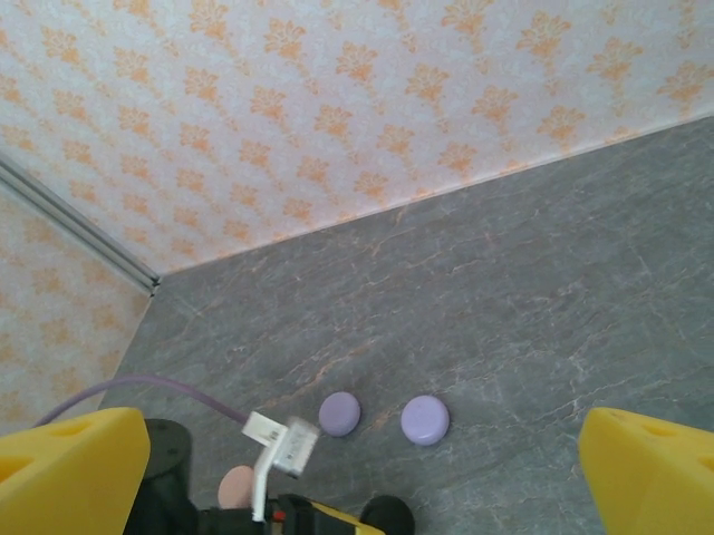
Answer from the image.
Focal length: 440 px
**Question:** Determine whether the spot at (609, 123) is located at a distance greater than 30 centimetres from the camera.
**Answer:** yes

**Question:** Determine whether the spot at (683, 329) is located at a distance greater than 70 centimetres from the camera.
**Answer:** no

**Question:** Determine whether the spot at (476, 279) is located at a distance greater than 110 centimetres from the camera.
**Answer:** no

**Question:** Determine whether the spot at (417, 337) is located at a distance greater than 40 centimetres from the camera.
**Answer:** yes

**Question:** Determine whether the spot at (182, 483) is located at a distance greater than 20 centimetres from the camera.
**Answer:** yes

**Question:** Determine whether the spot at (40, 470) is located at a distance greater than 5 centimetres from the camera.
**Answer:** yes

